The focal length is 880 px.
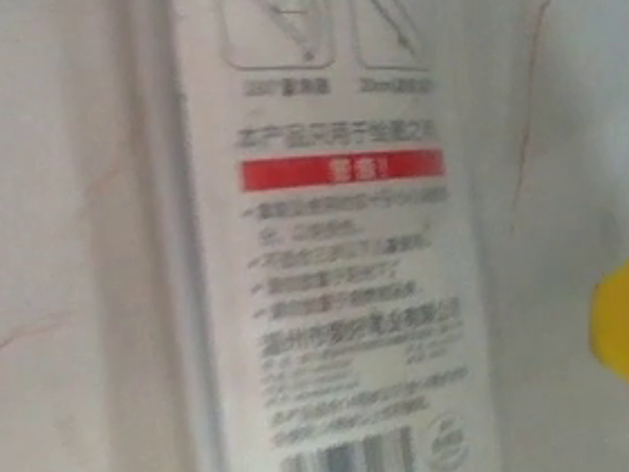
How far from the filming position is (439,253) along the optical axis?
0.683 ft

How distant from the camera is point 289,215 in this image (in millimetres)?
183

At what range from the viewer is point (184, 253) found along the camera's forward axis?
0.17 m

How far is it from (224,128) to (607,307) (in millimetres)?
81

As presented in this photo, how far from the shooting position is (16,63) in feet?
0.51

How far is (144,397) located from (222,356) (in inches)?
0.71

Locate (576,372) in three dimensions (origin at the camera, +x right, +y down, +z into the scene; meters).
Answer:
(0.071, 0.037, 0.237)

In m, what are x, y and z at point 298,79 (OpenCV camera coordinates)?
(-0.003, -0.033, 0.188)

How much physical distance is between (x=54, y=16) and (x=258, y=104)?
4.4 cm

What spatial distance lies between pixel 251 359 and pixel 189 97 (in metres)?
0.05

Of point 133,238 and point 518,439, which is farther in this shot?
point 518,439

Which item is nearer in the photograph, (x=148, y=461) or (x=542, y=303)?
(x=148, y=461)

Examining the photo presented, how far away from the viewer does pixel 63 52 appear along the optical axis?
0.526 ft

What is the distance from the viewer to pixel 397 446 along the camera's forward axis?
0.20 m

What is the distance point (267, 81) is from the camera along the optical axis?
184 mm

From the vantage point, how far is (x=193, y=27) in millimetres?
175

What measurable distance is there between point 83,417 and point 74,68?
0.209 ft

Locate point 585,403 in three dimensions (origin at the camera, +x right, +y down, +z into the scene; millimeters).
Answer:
(74, 46, 238)

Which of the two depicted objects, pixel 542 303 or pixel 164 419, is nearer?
pixel 164 419

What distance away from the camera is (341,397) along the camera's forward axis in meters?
0.19

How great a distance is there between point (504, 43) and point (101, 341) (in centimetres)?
13.0
